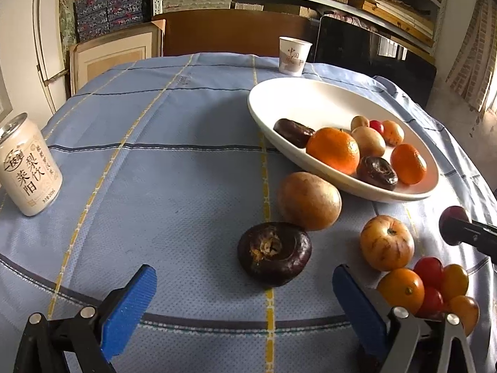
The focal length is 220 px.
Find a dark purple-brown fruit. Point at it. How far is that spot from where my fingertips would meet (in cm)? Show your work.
Where the fingertips would meet: pixel (243, 263), depth ≈ 13.1 cm
Dark purple-brown fruit: pixel (273, 252), depth ≈ 12.9 cm
Forward = object depth - fingertip depth = 12.9 - 13.1 = -0.2 cm
Right of the fingertips ≈ 1.8 cm
Down from the fingertips ≈ -0.7 cm
Straight-line distance = √(forward² + right² + down²) = √((-0.2)² + 1.8² + (-0.7)²) = 1.9 cm
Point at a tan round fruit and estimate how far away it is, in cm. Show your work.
Pixel: (308, 201)
Edges: (298, 225), (319, 177)
Apparent span = √((319 - 298)² + (225 - 177)²) = 52 px
Physical span ≈ 3.4 cm
Distance = focal length × physical span / apparent span = 220 × 3.4 / 52 = 14.4 cm
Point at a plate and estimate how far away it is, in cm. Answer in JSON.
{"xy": [316, 104], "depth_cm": 29.3}
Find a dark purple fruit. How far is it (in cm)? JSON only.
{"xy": [293, 131], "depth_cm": 18.1}
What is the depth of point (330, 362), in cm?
10.1
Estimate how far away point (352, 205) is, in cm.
18.2
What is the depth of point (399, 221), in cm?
13.6
